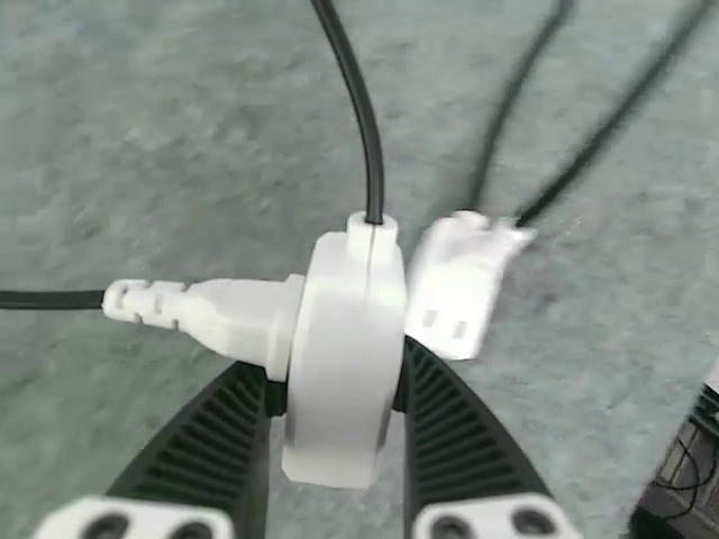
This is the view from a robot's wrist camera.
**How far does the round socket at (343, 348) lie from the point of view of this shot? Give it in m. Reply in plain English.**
0.110m, roughly.

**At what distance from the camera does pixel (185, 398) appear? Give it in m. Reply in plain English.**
Roughly 0.185m from the viewpoint.

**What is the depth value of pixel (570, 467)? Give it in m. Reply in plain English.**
0.206m.

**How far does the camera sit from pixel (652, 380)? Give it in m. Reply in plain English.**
Roughly 0.218m from the viewpoint.

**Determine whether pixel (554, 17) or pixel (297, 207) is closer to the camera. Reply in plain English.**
The nearer one is pixel (297, 207).

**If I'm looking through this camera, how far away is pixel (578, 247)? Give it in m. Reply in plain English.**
It's roughly 0.222m from the lens.

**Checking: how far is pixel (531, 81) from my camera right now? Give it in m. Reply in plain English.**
The depth is 0.230m.

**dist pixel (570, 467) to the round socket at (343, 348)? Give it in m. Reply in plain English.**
Around 0.146m.

